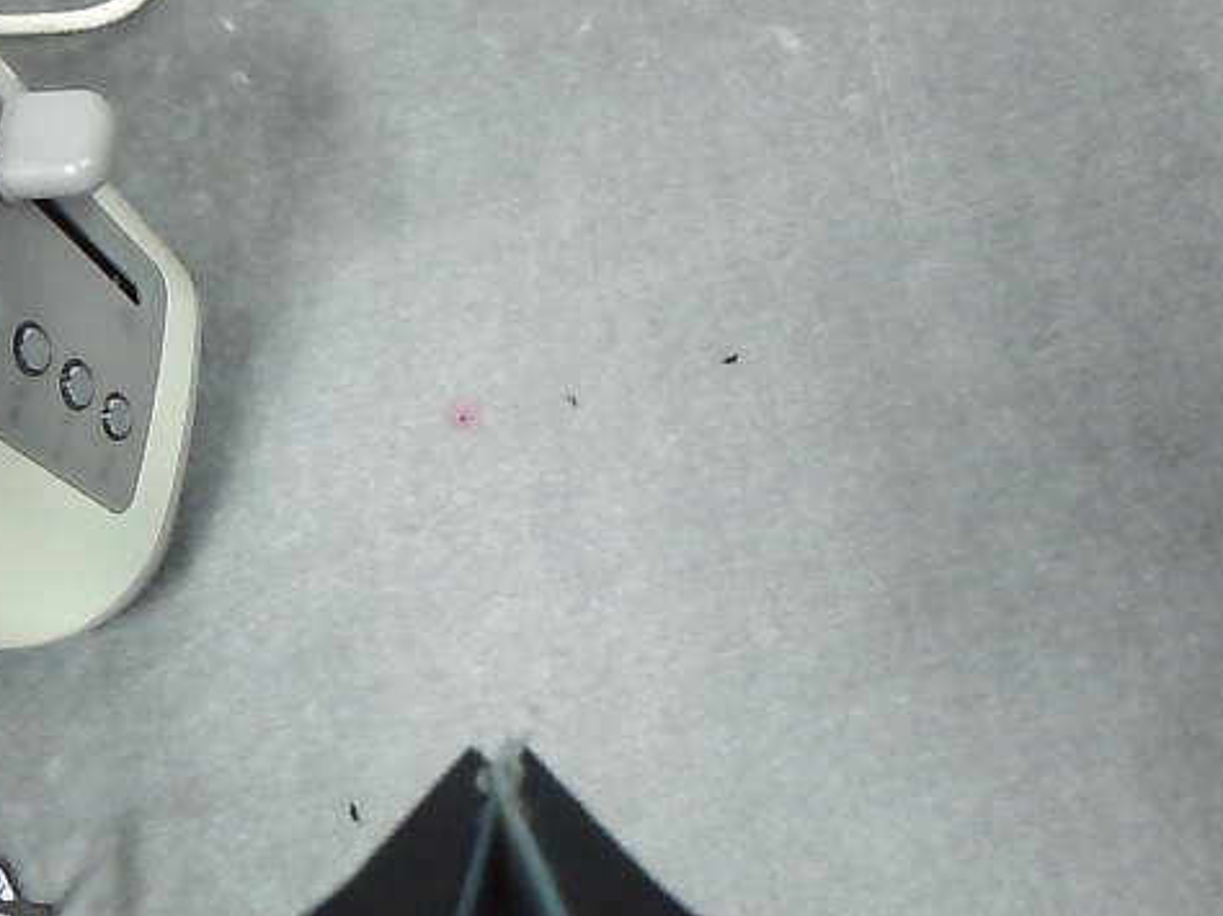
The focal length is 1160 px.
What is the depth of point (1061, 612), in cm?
32.5
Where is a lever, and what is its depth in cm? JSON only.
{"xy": [50, 145], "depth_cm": 27.7}
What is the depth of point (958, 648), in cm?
32.8
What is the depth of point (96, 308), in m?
0.327
